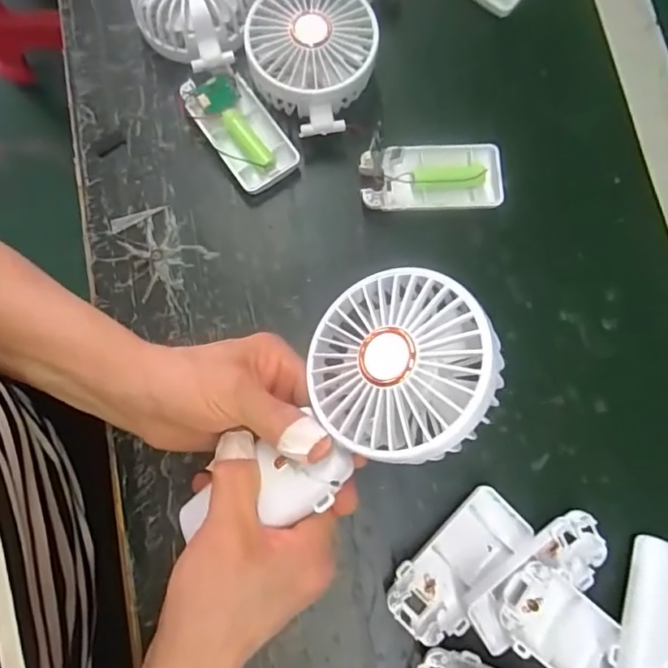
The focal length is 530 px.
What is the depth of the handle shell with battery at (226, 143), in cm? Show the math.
Edges: (189, 78), (268, 189)
Physical size ≈ 9.4 cm
Apparent size = √((268 − 189)² + (189 − 78)²) = 136 px
Distance = focal length × physical size / apparent size = 530 × 9.4 / 136 = 36.6 cm
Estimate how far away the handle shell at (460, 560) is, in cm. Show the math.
Edges: (529, 524), (415, 640)
Physical size ≈ 9.7 cm
Apparent size = √((529 − 415)² + (640 − 524)²) = 163 px
Distance = focal length × physical size / apparent size = 530 × 9.7 / 163 = 31.5 cm
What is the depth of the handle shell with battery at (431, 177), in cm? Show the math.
Edges: (359, 173), (501, 169)
Physical size ≈ 9.8 cm
Apparent size = √((501 − 359)² + (173 − 169)²) = 142 px
Distance = focal length × physical size / apparent size = 530 × 9.8 / 142 = 36.6 cm
